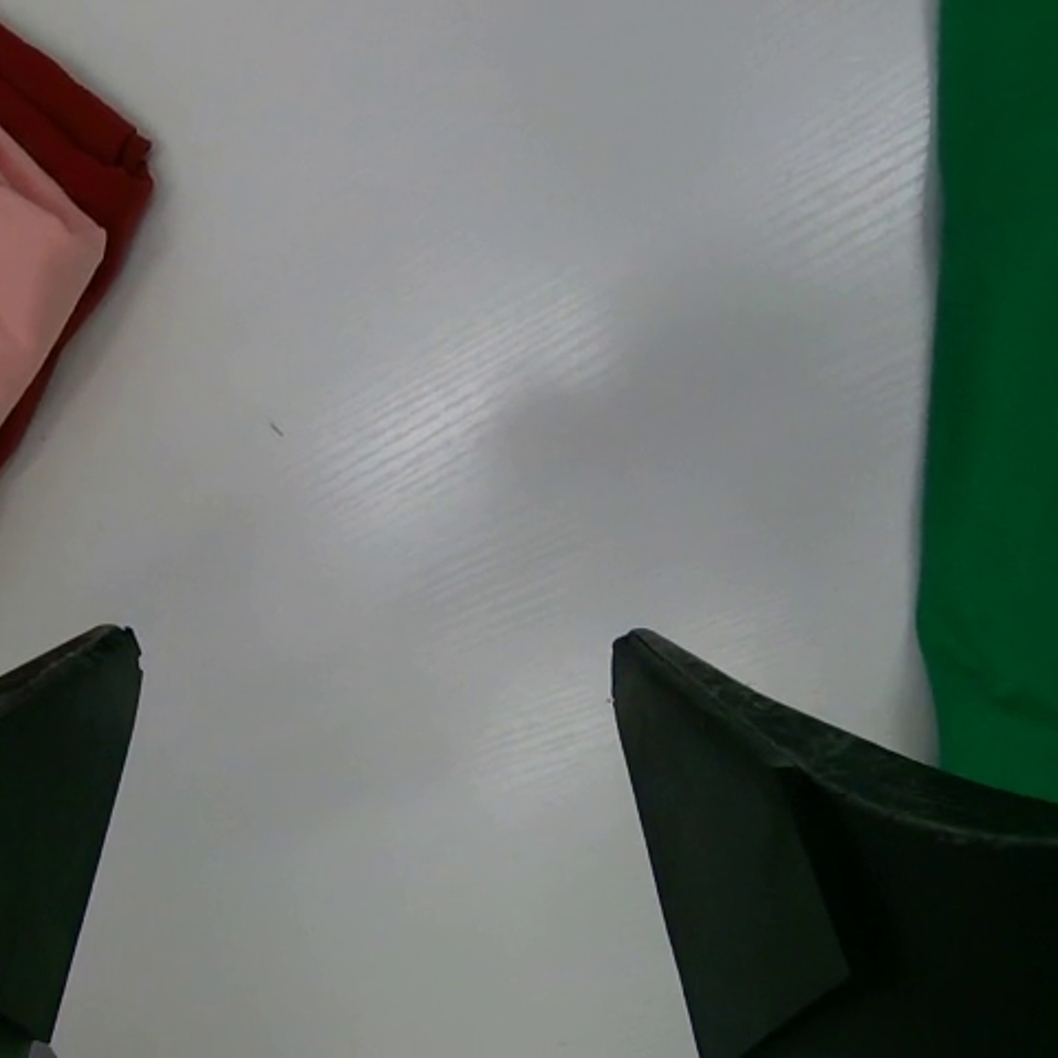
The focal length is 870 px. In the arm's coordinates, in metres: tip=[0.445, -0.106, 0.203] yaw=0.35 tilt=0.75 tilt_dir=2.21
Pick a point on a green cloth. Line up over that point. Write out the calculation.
Green cloth: pixel (1010, 618)
Going straight down, the gripper lands at: (518, 500)
Gap right in the image: about 0.169 m
Gap up in the image: about -0.036 m
Image right, in the arm's axes = (cos(yaw), sin(yaw)) = (cos(0.35), sin(0.35)) = (0.939, 0.343)
Image up, in the arm's axes = (-sin(yaw), cos(yaw)) = (-0.343, 0.939)
Move = gap right * image right + gap up * image up = 0.169 * (0.939, 0.343) + (-0.036) * (-0.343, 0.939) = (0.171, 0.024) m
Goal = tip + move = (0.445, -0.106) + (0.171, 0.024) = (0.616, -0.082) m
Distance to move = sqrt(0.171^2 + 0.024^2) = 0.173 m
Lined up to begin with (within 0.02 m)? 0.173 >= 0.02, so no
